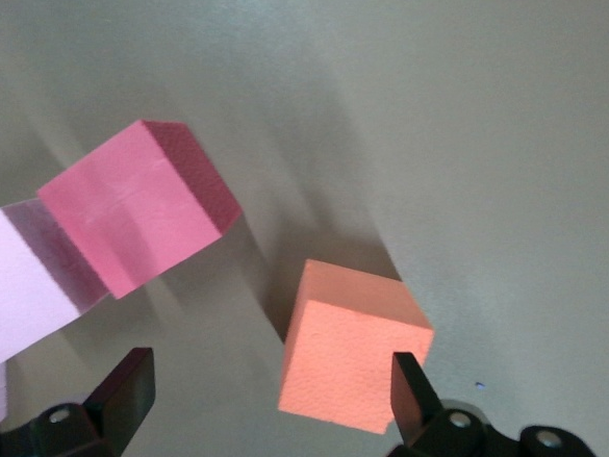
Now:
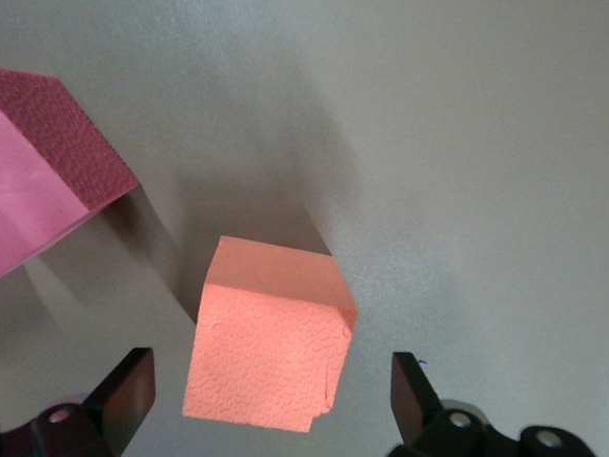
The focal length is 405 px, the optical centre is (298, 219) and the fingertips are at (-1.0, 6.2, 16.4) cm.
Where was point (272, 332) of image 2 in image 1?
[359, 344]
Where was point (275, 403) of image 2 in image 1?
[357, 406]
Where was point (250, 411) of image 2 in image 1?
[335, 411]
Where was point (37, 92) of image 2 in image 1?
[178, 137]
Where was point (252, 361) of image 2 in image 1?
[341, 368]
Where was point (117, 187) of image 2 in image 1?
[231, 215]
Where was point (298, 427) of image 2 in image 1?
[375, 429]
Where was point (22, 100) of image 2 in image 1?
[173, 146]
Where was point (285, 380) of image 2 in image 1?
[367, 386]
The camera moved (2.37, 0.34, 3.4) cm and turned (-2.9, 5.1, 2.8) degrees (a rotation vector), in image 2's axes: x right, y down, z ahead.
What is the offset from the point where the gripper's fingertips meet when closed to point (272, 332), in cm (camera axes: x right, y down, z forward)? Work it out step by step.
Match in image 1: (359, 344)
Lens distortion: small
With the camera's turn undone = (359, 344) rotated by (2.9, -5.1, -2.8) degrees = (327, 319)
Disparity in x = 327 - 272 = 55 px
Pixels from centre = 327 - 298 = 29 px
Depth = (focal length * move right - pixels from centre * move ahead) / disparity = (405 * 2.37 - 29 * 3.4) / 55 = (959.85 - 98.6) / 55 = 861.25 / 55 = 15.7 cm
Right of the camera = (x - centre x) * depth / focal length = (272 - 298) * 15.7 / 405 = -1.0 cm
Down from the camera = (y - centre y) * depth / focal length = (332 - 219) * 15.7 / 405 = 4.4 cm
Offset = (right, down, depth) - fingertips = (-1.0, 4.4, 15.7) - (-1.0, 6.2, 16.4) = (0.0, -1.8, -0.7) cm
Between the fingers? no
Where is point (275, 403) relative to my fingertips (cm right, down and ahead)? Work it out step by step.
Match in image 1: (357, 406)
Lens distortion: small
With the camera's turn undone = (357, 406) rotated by (2.9, -5.1, -2.8) degrees = (328, 378)
Disparity in x = 328 - 275 = 53 px
Pixels from centre = 328 - 298 = 30 px
Depth = (focal length * move right - pixels from centre * move ahead) / disparity = (405 * 2.37 - 30 * 3.4) / 53 = (959.85 - 102) / 53 = 857.85 / 53 = 16.2 cm
Right of the camera = (x - centre x) * depth / focal length = (275 - 298) * 16.2 / 405 = -0.9 cm
Down from the camera = (y - centre y) * depth / focal length = (403 - 219) * 16.2 / 405 = 7.4 cm
Offset = (right, down, depth) - fingertips = (-0.9, 7.4, 16.2) - (-1.0, 6.2, 16.4) = (0.1, 1.2, -0.2) cm
Between the fingers? maybe
